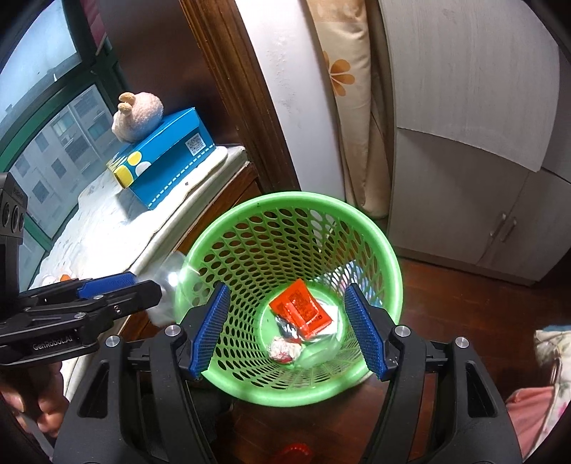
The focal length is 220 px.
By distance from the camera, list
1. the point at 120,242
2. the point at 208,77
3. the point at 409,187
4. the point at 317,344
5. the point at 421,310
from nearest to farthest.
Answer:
the point at 208,77, the point at 120,242, the point at 317,344, the point at 409,187, the point at 421,310

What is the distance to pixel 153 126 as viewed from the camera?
0.274 meters

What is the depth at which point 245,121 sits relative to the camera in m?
0.318

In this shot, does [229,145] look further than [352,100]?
No

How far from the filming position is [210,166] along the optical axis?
30.7 centimetres

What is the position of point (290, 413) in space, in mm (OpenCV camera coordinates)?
(11, 571, 509)

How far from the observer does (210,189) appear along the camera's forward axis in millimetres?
314

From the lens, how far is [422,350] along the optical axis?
0.199ft

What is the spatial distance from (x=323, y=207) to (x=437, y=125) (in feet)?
1.013

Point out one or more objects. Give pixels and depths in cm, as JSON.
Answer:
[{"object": "orange wrapper", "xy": [303, 311], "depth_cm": 40.9}]

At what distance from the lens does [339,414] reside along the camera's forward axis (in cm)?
47.1

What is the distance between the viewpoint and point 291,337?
39.6 centimetres

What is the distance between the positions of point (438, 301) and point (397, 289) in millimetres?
573

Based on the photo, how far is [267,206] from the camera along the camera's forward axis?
321 millimetres

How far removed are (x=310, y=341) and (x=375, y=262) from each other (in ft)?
0.742

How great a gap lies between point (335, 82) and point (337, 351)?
603mm

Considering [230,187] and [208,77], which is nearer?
[208,77]

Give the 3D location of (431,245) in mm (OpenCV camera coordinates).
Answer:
(464, 46, 594)
